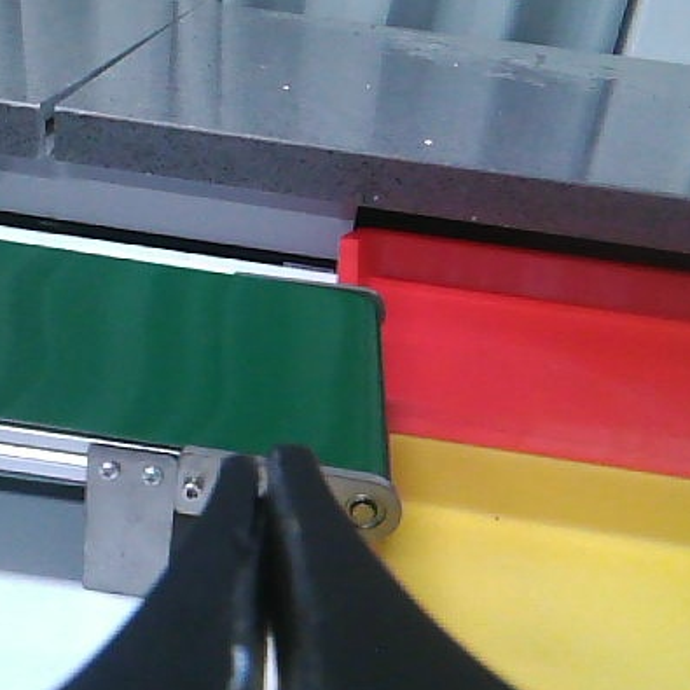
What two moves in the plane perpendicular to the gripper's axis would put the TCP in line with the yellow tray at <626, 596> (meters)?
Right by 0.149 meters; down by 0.178 meters.

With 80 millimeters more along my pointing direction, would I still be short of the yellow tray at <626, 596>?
Yes.

